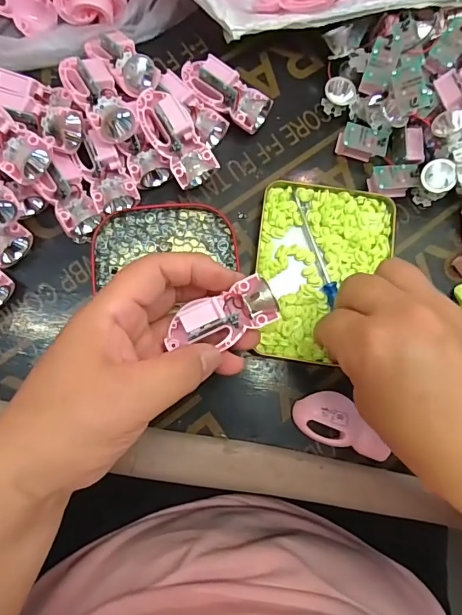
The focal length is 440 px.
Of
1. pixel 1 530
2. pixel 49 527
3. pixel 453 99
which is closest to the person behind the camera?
pixel 1 530

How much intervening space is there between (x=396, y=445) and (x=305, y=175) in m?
0.205

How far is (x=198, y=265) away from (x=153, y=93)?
5.45 inches

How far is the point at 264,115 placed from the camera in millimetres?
328

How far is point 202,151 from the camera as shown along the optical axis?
0.302m

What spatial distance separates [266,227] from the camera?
1.040ft

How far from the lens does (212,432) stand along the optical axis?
29.8 cm

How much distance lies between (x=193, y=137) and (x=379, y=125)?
14.0 cm

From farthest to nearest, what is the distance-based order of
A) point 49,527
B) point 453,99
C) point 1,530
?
point 453,99 → point 49,527 → point 1,530

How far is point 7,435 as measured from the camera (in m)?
0.191

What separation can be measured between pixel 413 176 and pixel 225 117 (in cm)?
14.4

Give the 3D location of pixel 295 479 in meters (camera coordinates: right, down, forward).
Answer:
(0.043, 0.114, 0.289)

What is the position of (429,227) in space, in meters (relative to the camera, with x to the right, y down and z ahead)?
(0.152, -0.061, 0.336)

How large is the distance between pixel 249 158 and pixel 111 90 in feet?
0.350

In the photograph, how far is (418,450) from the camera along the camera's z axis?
0.700ft

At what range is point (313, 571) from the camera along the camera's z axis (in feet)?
1.058

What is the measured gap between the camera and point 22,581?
24.1cm

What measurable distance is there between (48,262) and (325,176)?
21.3cm

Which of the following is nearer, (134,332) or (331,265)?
(134,332)

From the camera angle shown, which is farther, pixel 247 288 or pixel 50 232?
pixel 50 232

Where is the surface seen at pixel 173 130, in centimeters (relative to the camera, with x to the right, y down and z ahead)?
(-3.8, -11.6, 28.7)

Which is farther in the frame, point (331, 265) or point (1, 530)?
point (331, 265)

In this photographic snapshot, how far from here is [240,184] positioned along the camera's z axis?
32.7cm
